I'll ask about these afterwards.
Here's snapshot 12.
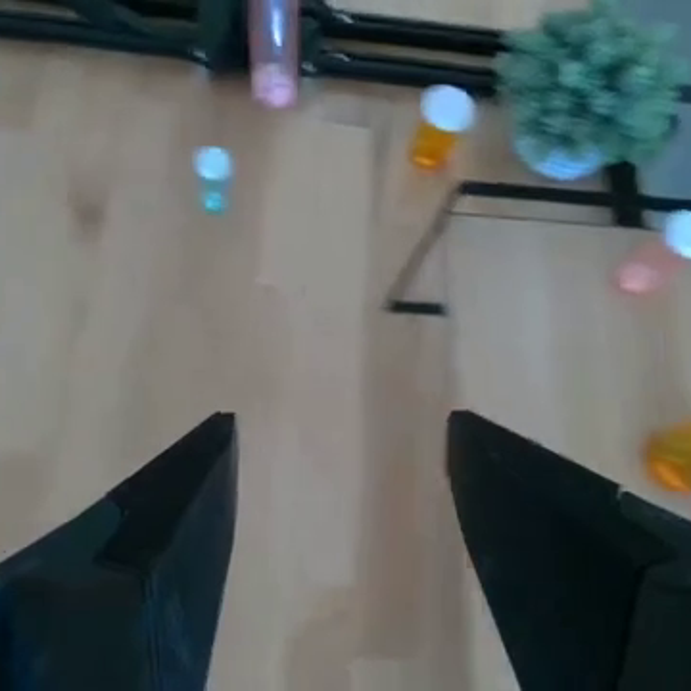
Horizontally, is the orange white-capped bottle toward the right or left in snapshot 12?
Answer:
Right.
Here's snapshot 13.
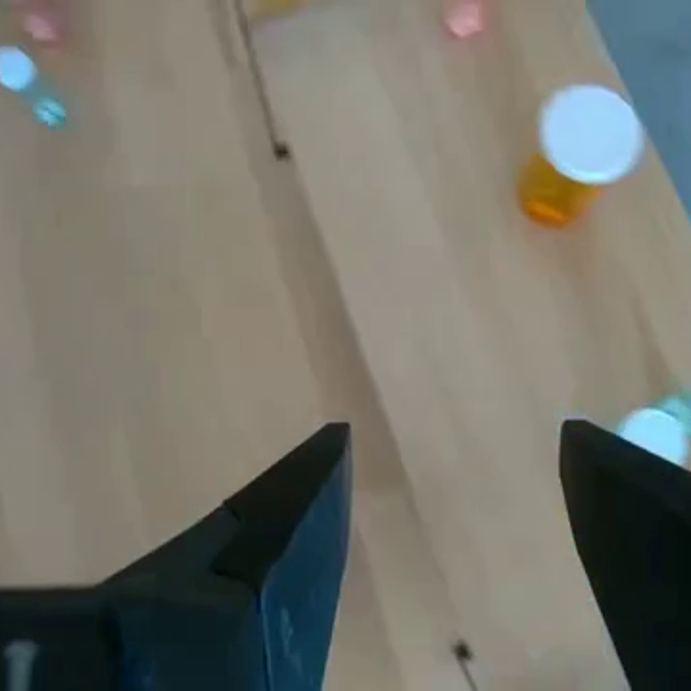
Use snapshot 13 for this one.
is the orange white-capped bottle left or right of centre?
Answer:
Right.
